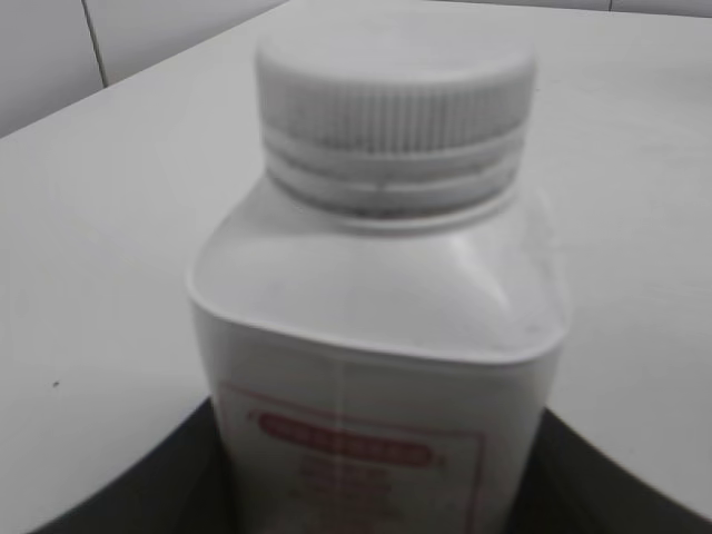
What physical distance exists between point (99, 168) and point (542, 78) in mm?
303

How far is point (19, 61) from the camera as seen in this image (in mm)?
370

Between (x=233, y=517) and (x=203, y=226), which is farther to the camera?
(x=203, y=226)

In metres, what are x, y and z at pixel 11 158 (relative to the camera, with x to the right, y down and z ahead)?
(-0.184, -0.048, 0.295)

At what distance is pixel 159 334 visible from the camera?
7.38 inches

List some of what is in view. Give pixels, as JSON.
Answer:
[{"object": "cap", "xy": [396, 111]}]

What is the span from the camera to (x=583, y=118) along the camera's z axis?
0.341m

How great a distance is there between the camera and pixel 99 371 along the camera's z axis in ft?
0.572

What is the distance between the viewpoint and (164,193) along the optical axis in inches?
10.44

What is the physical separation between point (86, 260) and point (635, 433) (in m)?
0.203

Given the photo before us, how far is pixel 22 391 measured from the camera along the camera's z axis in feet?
0.551

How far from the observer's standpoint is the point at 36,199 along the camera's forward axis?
259 mm

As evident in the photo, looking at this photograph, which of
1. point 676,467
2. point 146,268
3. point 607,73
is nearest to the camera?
point 676,467

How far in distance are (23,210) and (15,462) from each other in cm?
14.1

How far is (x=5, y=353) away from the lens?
0.180 metres

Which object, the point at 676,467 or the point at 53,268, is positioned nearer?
the point at 676,467

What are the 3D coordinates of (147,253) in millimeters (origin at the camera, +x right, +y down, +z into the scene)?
(-85, 2, 224)

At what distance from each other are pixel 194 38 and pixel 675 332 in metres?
0.477
